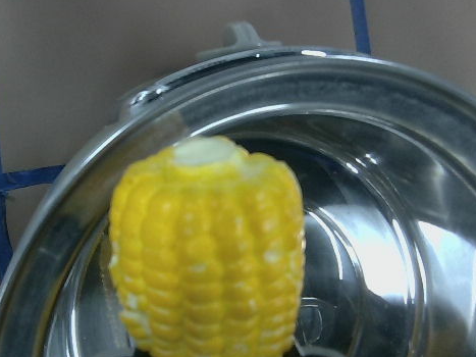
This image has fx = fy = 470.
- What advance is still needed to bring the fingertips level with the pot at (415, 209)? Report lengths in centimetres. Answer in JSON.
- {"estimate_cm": 8.0}
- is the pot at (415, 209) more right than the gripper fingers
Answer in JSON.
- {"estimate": true}
